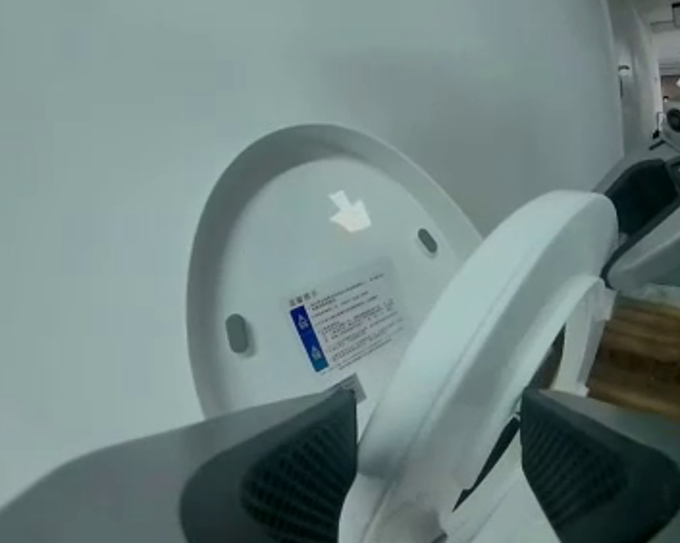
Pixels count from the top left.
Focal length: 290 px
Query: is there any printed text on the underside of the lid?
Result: Yes, on a label.
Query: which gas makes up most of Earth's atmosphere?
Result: Nitrogen
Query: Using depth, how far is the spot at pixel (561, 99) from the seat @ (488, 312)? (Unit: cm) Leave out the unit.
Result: 109.3
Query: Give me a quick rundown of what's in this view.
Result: A white toilet is up against a pale wall, with its lid raised and the seat lifted between two dark ribbed gripper fingers. The underside of the lid has a printed label and two grey bumpers. At the right there's some wood-look flooring and part of what looks like other equipment.
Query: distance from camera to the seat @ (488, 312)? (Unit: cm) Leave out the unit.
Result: 7.6
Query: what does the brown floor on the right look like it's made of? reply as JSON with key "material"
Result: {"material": "wood or wood-look laminate"}
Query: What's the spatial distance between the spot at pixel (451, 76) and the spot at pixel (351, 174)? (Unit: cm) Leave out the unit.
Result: 33.5
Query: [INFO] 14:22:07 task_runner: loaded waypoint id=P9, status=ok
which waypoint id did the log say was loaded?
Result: P9
